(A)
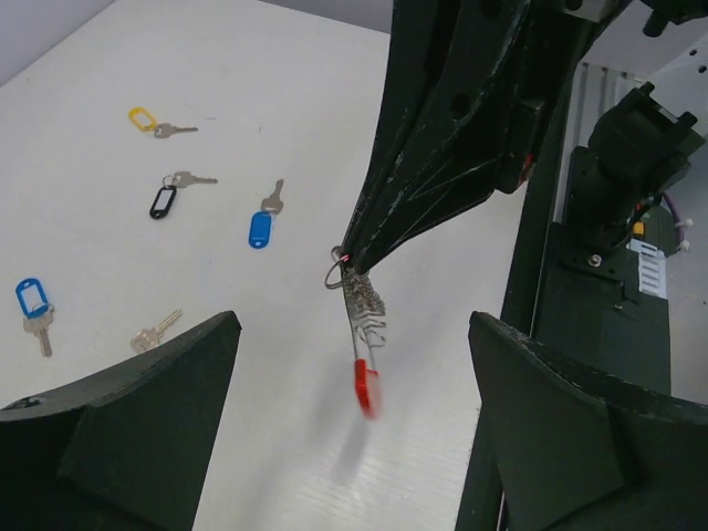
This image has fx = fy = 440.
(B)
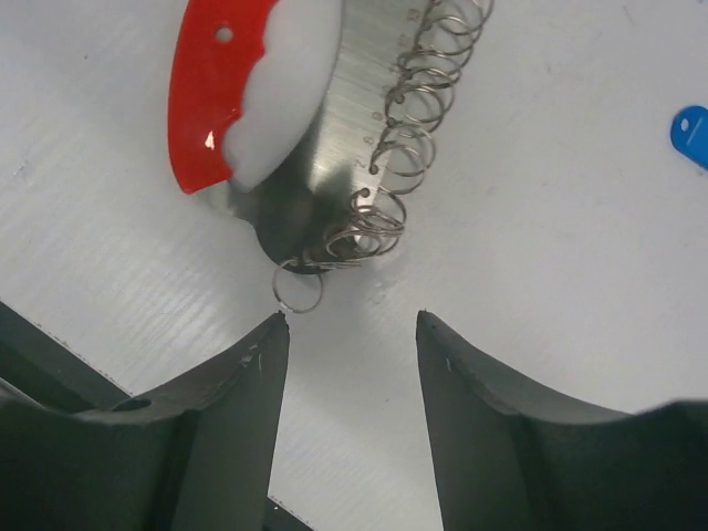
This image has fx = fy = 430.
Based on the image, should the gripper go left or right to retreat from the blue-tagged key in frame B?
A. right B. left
B. left
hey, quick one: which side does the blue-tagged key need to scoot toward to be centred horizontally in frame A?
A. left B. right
B. right
